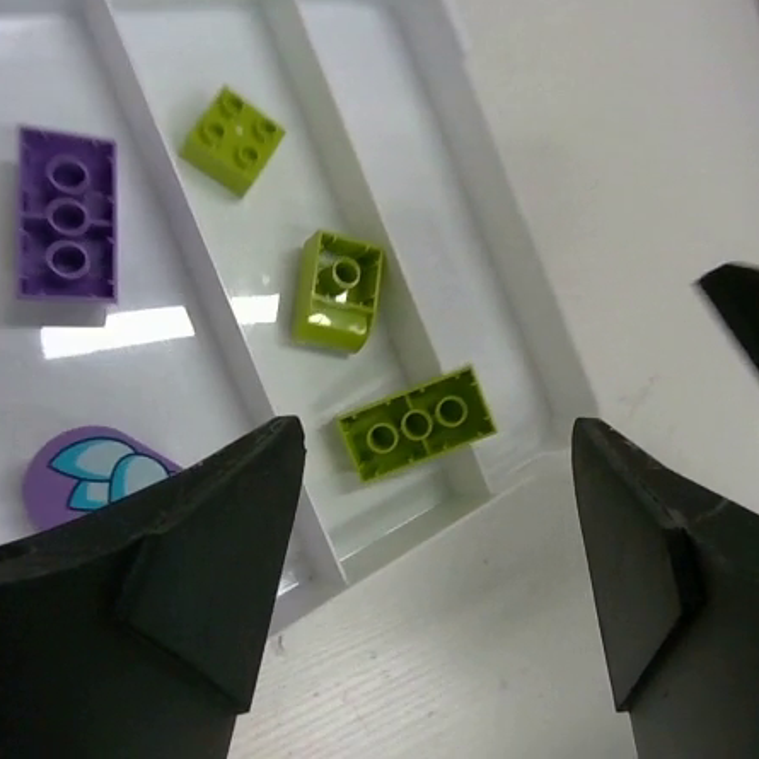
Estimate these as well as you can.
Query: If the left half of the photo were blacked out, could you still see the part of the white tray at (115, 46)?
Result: no
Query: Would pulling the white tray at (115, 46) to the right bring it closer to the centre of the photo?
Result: yes
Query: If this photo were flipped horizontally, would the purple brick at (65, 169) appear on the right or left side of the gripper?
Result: right
